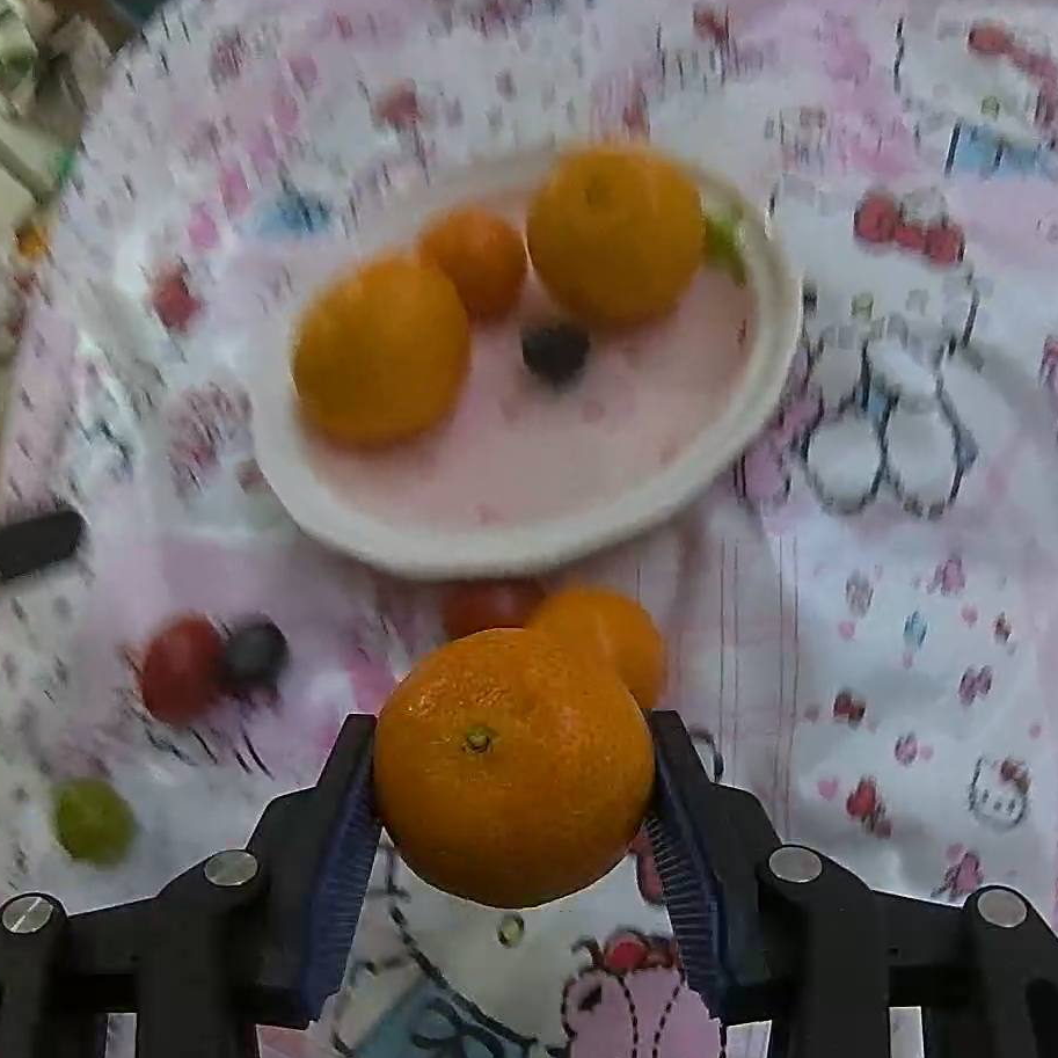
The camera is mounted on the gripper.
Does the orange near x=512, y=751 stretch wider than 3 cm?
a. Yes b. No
a.
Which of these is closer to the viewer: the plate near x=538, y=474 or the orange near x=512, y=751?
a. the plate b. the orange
b.
